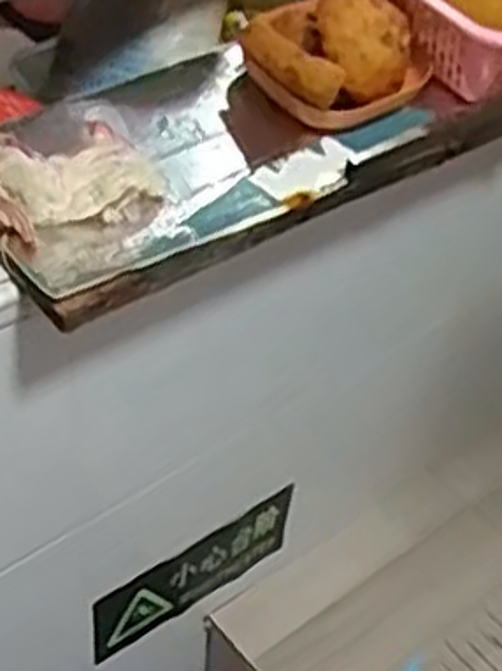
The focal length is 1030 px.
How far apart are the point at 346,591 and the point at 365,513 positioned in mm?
133

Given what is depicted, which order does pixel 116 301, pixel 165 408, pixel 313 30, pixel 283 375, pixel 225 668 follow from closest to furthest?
1. pixel 116 301
2. pixel 313 30
3. pixel 165 408
4. pixel 283 375
5. pixel 225 668

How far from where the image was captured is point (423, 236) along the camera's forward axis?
109.3 centimetres

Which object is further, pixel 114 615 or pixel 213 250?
pixel 114 615

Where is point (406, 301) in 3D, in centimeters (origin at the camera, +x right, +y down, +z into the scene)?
(17.1, -3.5, 116.5)

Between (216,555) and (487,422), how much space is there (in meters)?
0.536

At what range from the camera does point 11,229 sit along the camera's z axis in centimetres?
73.3

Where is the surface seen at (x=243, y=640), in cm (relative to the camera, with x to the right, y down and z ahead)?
(-0.9, 38.8, 128.3)

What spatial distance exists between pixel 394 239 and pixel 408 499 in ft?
1.769

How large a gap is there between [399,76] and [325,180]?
0.380ft

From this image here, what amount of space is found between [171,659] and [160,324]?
0.587 metres

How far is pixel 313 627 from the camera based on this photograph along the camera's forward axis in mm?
1290

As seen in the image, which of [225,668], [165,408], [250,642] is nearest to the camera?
[165,408]

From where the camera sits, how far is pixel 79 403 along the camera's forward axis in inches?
34.00

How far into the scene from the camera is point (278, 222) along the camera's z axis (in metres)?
0.783

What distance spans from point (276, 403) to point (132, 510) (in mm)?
198

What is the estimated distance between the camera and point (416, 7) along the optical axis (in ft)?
3.006

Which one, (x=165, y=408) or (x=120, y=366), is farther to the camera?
(x=165, y=408)

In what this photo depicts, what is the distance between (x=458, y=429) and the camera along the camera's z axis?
4.954ft

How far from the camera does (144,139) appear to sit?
83.1cm

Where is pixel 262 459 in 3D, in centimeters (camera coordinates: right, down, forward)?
(1.3, 14.1, 116.1)

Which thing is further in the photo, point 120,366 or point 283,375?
point 283,375

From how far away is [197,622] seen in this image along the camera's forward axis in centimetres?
128.3
